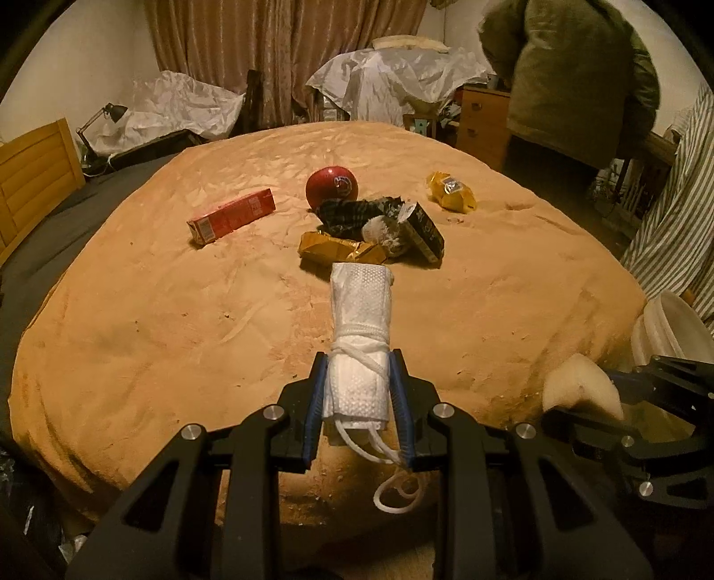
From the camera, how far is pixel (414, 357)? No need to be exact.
The depth is 23 centimeters.
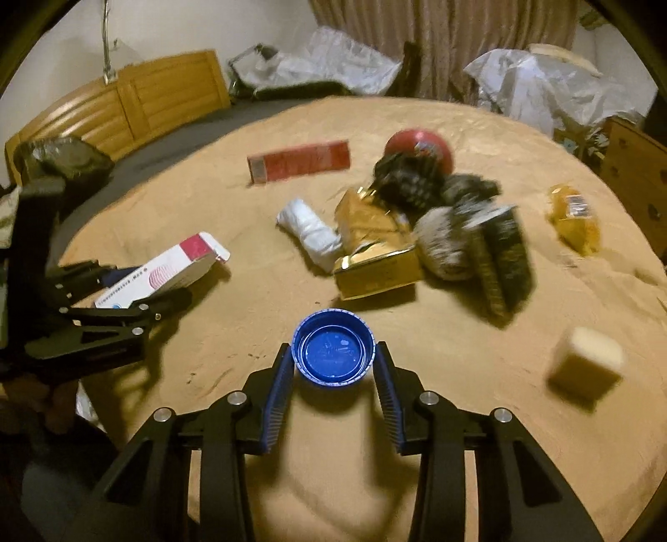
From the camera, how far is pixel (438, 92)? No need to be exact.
The depth is 174 centimeters.
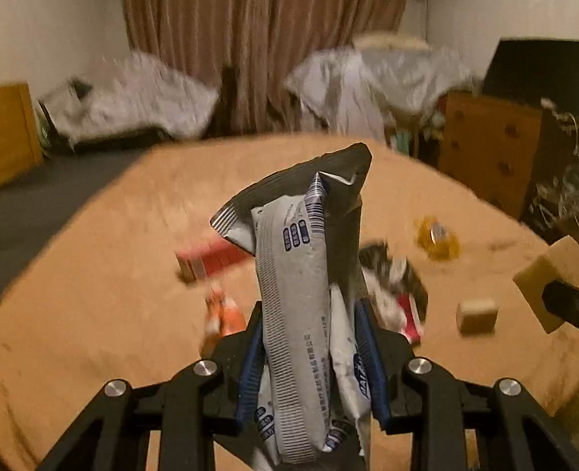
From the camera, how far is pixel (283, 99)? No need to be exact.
The depth is 254 centimeters.
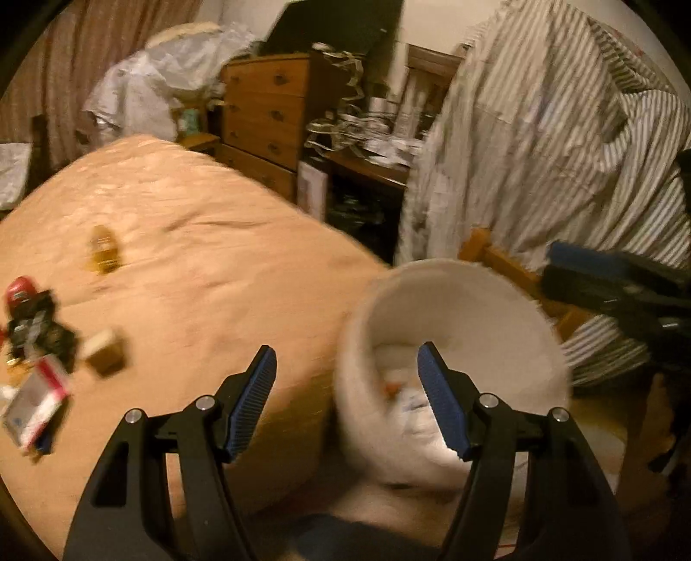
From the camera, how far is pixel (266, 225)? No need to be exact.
The depth is 37 centimeters.
